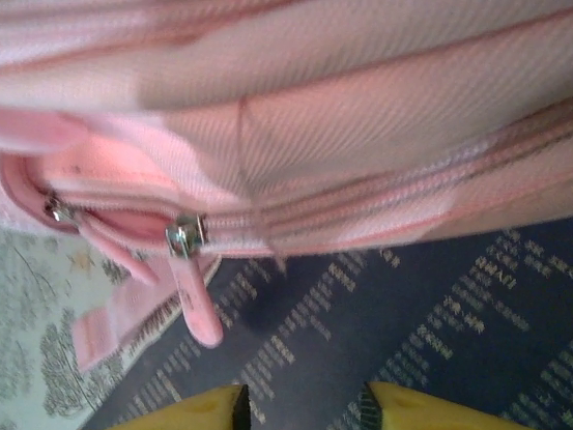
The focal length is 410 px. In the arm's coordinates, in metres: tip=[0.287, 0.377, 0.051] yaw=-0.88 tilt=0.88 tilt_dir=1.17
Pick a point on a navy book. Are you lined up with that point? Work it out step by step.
Navy book: pixel (432, 343)
Going straight down, the gripper lands at: (348, 398)
Offset right in the picture ≈ 0.026 m
Offset up in the picture ≈ 0.014 m
Picture right, in the arm's axes = (cos(yaw), sin(yaw)) = (cos(-0.88), sin(-0.88)) = (0.637, -0.771)
Picture up, in the arm's axes = (-sin(yaw), cos(yaw)) = (0.771, 0.637)
Move = offset right × picture right + offset up × picture up = 0.026 × (0.637, -0.771) + 0.014 × (0.771, 0.637) = (0.027, -0.011) m
New position = tip + move = (0.287, 0.377) + (0.027, -0.011) = (0.314, 0.366) m
Length of the move = √(0.027² + (-0.011)²) = 0.029 m
Lined up (within 0.02 m)? 0.029 ≥ 0.02, so no
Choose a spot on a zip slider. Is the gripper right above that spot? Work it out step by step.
Zip slider: pixel (185, 236)
Going straight down, the gripper lands at: (348, 398)
Offset right in the picture ≈ -0.026 m
Offset up in the picture ≈ 0.041 m
Picture right, in the arm's axes = (cos(yaw), sin(yaw)) = (cos(-0.88), sin(-0.88)) = (0.637, -0.771)
Picture up, in the arm's axes = (-sin(yaw), cos(yaw)) = (0.771, 0.637)
Move = offset right × picture right + offset up × picture up = -0.026 × (0.637, -0.771) + 0.041 × (0.771, 0.637) = (0.015, 0.046) m
New position = tip + move = (0.287, 0.377) + (0.015, 0.046) = (0.302, 0.423) m
Length of the move = √(0.015² + 0.046²) = 0.048 m
Lined up (within 0.02 m)? 0.048 ≥ 0.02, so no
